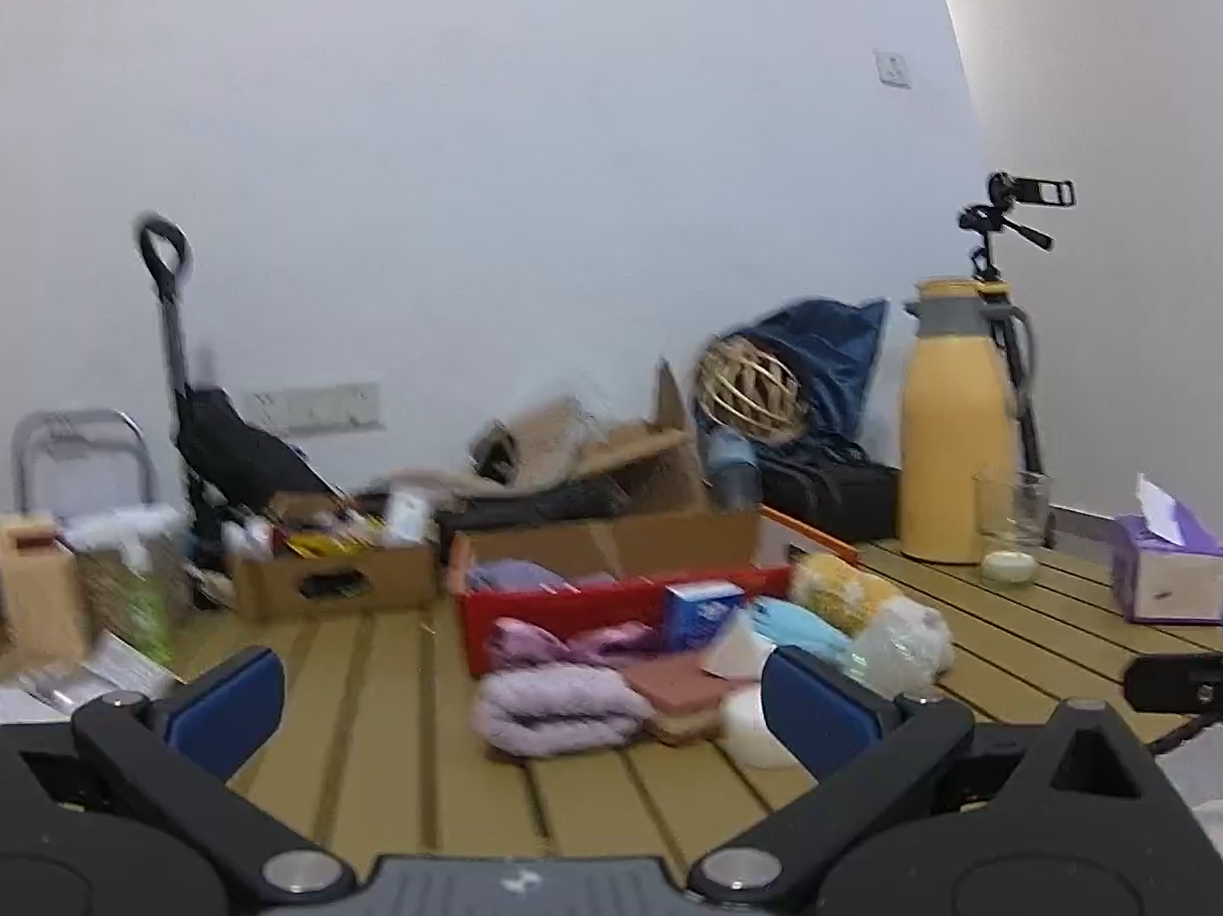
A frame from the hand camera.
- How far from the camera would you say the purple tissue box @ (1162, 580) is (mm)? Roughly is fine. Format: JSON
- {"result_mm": 442}
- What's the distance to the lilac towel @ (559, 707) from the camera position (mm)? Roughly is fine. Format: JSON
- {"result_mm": 419}
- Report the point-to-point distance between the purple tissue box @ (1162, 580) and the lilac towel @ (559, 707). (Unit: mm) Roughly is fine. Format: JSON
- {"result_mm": 501}
